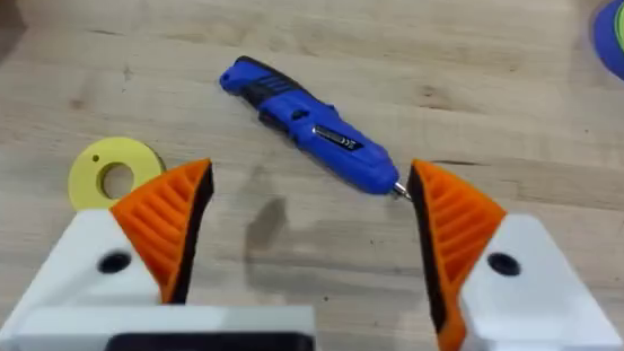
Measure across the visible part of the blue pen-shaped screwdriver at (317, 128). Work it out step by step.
True span ≈ 5.2 cm
Opposite edges: (303, 149), (333, 107)
Span in the image = √((333 − 303)² + (149 − 107)²) = 52 px
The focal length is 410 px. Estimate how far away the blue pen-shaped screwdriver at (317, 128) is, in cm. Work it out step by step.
Distance = focal length × true span ÷ span in the image = 410 × 5.2 ÷ 52 = 41.0 cm
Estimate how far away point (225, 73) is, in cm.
42.6
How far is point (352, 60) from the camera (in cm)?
46.7
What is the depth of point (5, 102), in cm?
43.2
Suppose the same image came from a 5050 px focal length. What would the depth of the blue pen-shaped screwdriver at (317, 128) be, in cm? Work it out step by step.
Distance = focal length × true span ÷ span in the image = 5050 × 5.2 ÷ 52 = 505.0 cm
